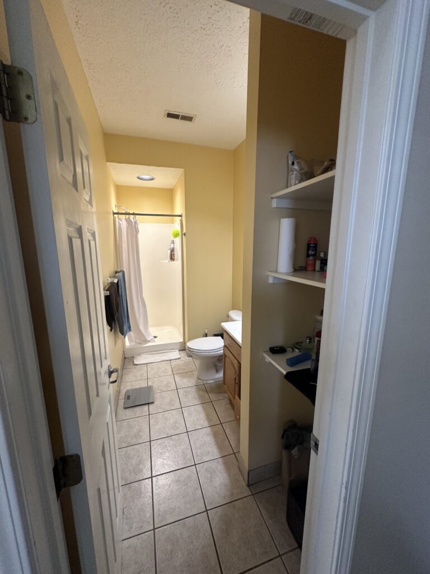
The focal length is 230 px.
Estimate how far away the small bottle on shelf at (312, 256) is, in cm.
120.6
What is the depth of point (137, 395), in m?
2.283
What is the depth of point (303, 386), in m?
1.058
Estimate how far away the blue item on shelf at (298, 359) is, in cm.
118.0
